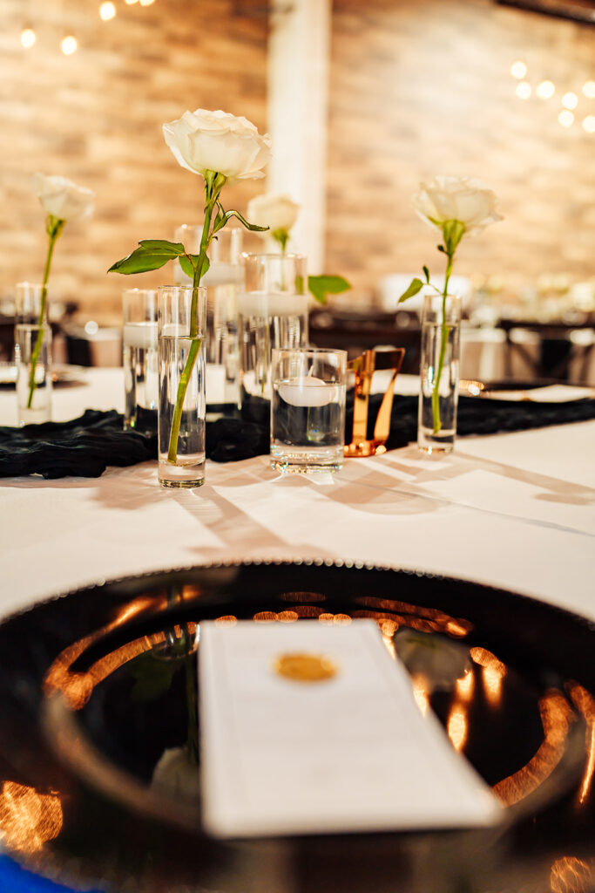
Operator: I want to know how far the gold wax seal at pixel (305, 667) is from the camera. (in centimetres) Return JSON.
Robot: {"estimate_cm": 52.3}
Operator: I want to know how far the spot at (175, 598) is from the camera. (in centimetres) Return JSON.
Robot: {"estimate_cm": 58.1}
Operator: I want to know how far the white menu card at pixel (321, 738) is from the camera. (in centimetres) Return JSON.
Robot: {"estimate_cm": 48.5}
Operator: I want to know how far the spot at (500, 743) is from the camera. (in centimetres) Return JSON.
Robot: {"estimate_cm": 49.9}
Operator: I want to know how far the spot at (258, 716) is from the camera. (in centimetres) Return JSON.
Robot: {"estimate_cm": 49.5}
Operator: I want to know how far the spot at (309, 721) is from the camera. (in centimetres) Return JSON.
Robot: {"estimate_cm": 49.2}
